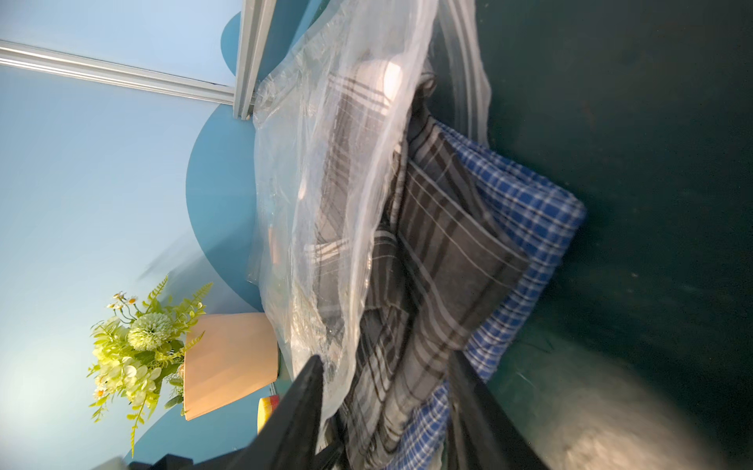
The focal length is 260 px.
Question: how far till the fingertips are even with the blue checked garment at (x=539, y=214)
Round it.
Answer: Roughly 2 centimeters ahead of the tips.

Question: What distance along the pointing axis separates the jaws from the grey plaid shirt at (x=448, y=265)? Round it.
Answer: 3 centimeters more.

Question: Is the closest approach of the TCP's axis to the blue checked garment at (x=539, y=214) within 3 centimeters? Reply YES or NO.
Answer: NO

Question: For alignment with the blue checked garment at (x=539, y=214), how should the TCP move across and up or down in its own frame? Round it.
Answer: It's 6 centimeters right and 5 centimeters up.

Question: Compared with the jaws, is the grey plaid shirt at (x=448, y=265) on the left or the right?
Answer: right

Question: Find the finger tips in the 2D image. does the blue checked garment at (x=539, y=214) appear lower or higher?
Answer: In the 2D image, the blue checked garment at (x=539, y=214) appears higher than the finger tips.

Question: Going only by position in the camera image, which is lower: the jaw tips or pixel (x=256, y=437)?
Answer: In the camera image, pixel (x=256, y=437) appears lower than the jaw tips.

